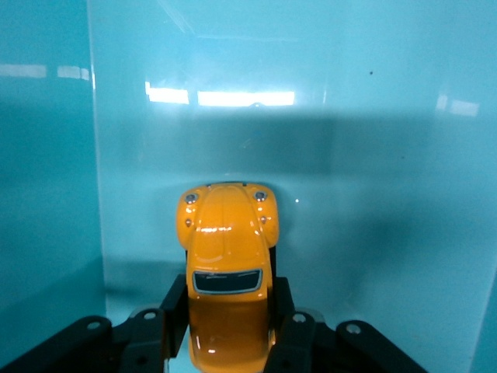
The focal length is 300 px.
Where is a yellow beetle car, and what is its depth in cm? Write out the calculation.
Pixel: (227, 221)
Edges: (186, 277), (272, 277)
Apparent span = 272 - 186 = 86 px
Actual span ≈ 3.9 cm
Depth = focal length × actual span / apparent span = 300 × 3.9 / 86 = 13.6 cm
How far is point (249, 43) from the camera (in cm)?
14.8
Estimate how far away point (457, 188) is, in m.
0.160
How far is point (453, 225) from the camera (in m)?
0.164
